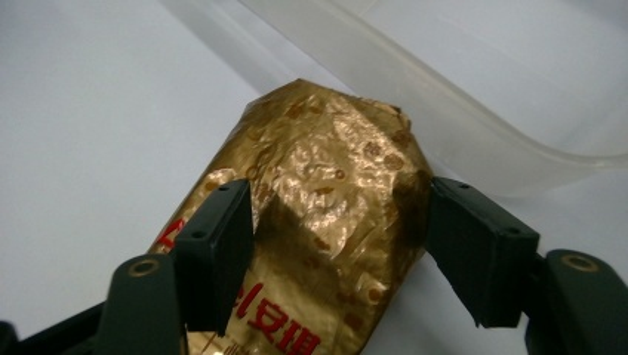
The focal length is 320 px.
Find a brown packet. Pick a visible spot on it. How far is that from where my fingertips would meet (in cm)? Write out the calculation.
Where the fingertips would meet: pixel (338, 196), depth ≈ 11.2 cm
Brown packet: pixel (322, 147), depth ≈ 10.6 cm
Forward = object depth − fingertip depth = 10.6 − 11.2 = -0.6 cm
Right of the fingertips ≈ -0.6 cm
Down from the fingertips ≈ -1.7 cm
Straight-line distance = √(forward² + right² + down²) = √((-0.6)² + (-0.6)² + (-1.7)²) = 1.9 cm
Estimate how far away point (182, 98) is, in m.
0.165
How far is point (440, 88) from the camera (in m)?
0.141
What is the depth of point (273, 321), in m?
0.094
